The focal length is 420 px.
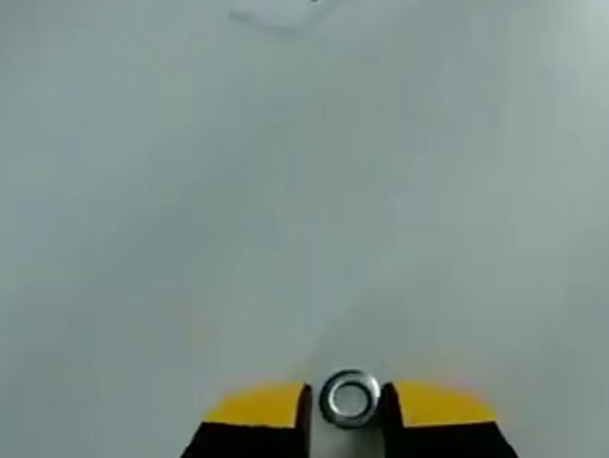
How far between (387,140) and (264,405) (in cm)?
12.2

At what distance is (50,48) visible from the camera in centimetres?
25.7

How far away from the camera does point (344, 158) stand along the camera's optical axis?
17.2 centimetres

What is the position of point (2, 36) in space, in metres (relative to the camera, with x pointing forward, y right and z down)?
(0.293, -0.301, -0.177)

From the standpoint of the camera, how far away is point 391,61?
0.197 m

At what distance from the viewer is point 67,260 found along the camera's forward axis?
0.164 meters

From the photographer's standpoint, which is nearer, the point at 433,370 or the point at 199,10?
the point at 433,370

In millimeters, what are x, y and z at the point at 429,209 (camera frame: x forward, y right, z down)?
(156, 48, -7)

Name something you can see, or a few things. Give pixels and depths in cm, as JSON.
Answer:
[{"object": "small metal washer", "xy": [346, 403], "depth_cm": 12.4}, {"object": "white table", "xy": [431, 114], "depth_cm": 17.8}]

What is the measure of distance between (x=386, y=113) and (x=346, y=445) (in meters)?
0.138

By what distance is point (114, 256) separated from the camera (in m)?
0.162

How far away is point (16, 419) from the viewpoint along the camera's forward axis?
13.1 cm

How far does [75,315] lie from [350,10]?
21.8 cm

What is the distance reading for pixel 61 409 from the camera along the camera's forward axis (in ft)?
0.436

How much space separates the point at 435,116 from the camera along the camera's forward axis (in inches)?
6.97

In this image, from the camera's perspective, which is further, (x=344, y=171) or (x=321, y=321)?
(x=344, y=171)

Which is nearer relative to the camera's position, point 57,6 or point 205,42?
point 205,42

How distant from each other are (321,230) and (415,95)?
8.3cm
